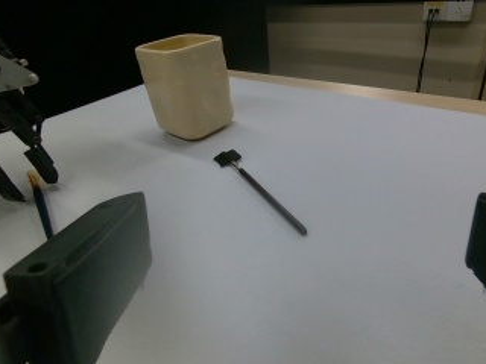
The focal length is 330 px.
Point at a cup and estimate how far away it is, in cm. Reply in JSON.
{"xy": [183, 62], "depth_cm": 35.7}
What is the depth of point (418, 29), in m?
1.32
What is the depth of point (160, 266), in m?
0.24
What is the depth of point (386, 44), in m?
1.42
